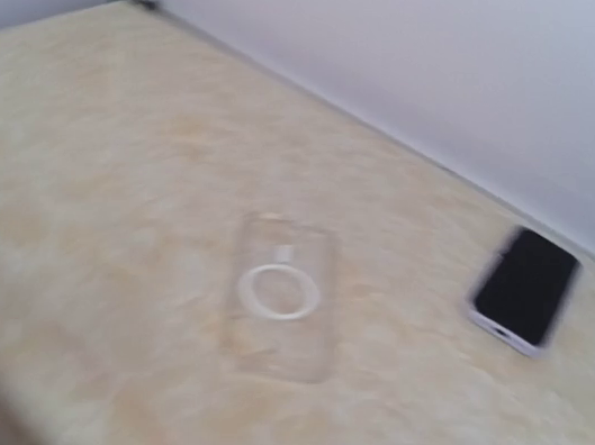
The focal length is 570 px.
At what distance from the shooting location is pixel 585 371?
42.2 centimetres

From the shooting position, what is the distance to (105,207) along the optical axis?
44.5cm

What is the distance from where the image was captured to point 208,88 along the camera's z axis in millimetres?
623

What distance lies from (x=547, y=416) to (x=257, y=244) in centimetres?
25.4

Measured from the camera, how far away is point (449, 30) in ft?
1.86

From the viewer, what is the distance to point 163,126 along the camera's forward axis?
1.799 feet

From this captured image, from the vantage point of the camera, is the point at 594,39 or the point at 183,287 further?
the point at 594,39

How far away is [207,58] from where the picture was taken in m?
0.68

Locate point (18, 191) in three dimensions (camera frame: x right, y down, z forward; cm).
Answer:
(-22.6, -2.5, 43.6)

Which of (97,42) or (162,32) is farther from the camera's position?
(162,32)

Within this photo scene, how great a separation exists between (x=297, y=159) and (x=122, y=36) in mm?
304

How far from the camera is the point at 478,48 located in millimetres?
556

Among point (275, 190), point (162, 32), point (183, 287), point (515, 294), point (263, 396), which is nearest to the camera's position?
point (263, 396)

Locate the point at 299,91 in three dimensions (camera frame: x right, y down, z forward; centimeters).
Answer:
(0.3, -15.3, 66.3)

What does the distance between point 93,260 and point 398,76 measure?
389 millimetres

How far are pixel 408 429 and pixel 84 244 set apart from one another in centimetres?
26.5

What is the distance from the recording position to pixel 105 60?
62.5 cm

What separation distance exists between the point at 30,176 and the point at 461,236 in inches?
15.15

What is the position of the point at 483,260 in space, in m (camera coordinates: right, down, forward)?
(0.166, 0.034, 0.501)

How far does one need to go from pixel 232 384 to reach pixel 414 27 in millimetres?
422

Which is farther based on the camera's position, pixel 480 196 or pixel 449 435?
pixel 480 196

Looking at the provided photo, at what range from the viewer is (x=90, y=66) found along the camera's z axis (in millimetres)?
608

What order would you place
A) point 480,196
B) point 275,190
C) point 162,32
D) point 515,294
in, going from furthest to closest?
point 162,32 → point 480,196 → point 275,190 → point 515,294
